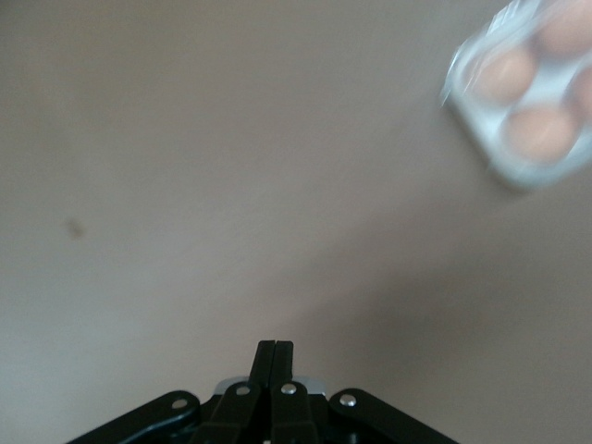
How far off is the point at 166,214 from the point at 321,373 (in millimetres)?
249

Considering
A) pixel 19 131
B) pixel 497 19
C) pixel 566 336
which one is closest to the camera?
pixel 497 19

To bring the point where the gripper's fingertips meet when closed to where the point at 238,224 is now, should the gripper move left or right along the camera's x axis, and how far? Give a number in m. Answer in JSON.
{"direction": "left", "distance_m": 0.054}

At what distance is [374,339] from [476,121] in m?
0.216

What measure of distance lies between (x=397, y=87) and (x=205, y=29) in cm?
19.0

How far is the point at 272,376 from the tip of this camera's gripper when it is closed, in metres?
0.036

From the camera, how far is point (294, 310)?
37.7 cm

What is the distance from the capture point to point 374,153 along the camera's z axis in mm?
305

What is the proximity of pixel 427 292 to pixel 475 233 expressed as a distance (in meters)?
0.066

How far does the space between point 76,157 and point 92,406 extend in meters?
0.411

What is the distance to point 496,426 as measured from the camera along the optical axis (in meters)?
0.322

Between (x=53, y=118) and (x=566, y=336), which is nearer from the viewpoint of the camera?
(x=566, y=336)

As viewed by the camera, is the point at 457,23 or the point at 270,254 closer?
the point at 457,23

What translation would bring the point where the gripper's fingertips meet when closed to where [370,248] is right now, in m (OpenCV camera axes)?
(0.076, -0.042, 0.163)

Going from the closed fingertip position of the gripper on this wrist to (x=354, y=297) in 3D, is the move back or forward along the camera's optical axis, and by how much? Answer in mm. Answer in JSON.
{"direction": "forward", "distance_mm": 182}

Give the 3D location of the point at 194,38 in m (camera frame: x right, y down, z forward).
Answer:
(-0.101, -0.181, 0.343)

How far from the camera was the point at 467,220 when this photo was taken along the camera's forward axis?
0.289 meters

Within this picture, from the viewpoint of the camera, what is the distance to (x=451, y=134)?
0.278m

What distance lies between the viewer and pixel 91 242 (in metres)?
0.480

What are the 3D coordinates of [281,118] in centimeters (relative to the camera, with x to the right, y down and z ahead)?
(-1.6, -9.9, 33.0)

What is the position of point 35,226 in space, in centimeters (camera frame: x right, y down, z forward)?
(-38.6, 0.0, 52.1)

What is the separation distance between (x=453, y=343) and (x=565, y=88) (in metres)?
0.216

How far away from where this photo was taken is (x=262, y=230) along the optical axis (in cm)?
36.9

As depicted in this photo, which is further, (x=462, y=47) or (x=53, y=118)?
(x=53, y=118)

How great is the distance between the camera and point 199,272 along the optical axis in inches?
16.42

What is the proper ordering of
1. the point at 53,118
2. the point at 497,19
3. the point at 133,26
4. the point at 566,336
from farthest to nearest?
1. the point at 53,118
2. the point at 133,26
3. the point at 566,336
4. the point at 497,19

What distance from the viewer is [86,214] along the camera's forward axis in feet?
1.541
